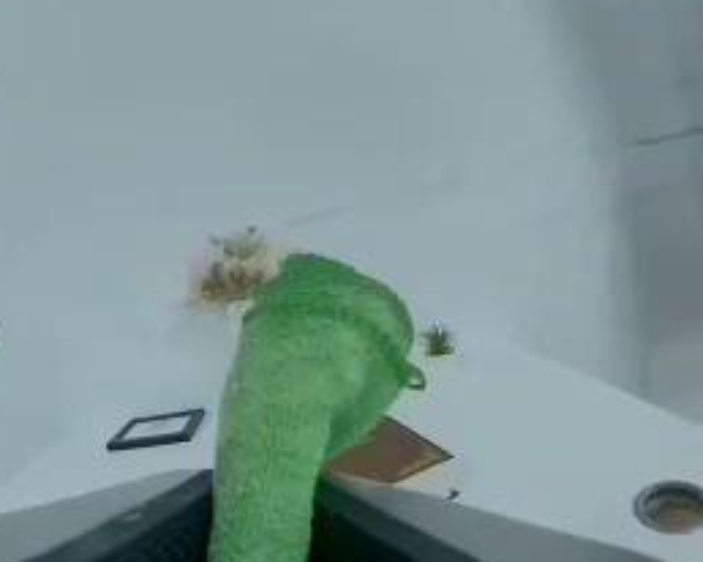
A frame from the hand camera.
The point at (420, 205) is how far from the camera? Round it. 0.75 m
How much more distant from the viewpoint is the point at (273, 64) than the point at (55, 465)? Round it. 0.15 m
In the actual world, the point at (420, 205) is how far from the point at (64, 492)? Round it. 0.75 m
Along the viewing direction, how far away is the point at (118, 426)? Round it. 0.70 m
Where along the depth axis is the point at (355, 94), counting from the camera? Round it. 0.73 m
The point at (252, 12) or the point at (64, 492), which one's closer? The point at (64, 492)
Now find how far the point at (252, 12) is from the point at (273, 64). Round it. 0.12 m
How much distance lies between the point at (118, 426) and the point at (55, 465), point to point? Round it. 0.15 m
